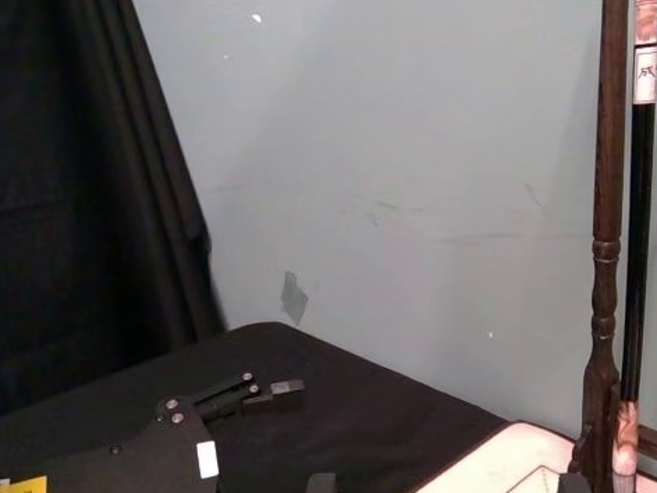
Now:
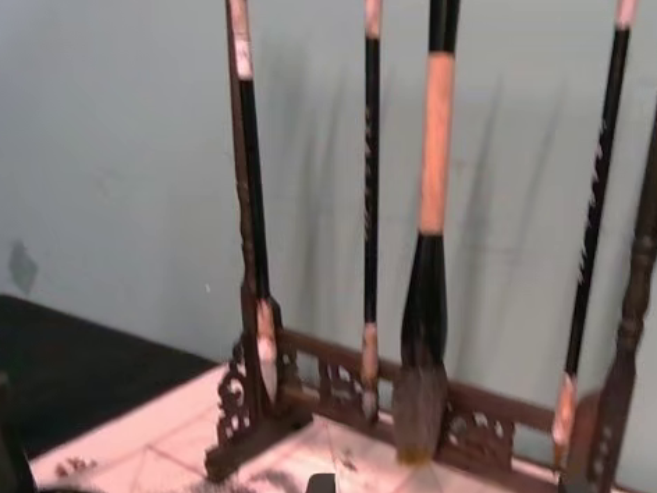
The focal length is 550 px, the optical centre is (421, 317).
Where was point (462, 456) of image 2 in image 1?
out of view
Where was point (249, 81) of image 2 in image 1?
[650, 105]
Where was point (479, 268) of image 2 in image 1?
out of view
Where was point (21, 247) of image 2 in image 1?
[293, 278]
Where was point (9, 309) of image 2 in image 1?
[283, 340]
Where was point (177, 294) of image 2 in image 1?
[453, 337]
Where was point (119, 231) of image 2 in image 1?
[389, 268]
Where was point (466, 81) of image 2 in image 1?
out of view
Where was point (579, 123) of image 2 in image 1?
out of view
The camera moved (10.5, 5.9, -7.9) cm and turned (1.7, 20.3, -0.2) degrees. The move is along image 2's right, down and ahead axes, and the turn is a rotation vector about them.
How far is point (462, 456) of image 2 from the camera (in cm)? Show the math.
Same point in image 1: out of view, so can't triangulate
Estimated depth ≈ 32.9 cm
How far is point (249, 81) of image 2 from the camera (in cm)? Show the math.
Same point in image 1: (650, 105)
Lens distortion: small
With the camera's turn undone = (650, 105) rotated by (-1.7, -20.3, 0.2) degrees = (443, 139)
Disparity in x = 443 - 249 = 194 px
Pixels from centre = 443 - 421 = 22 px
Depth = (focal length · move right - pixels from centre · move ahead) / disparity = (550 · 10.5 - 22 · (-7.9)) / 194 = (5775 - (-173.8)) / 194 = 5948.8 / 194 = 30.7 cm
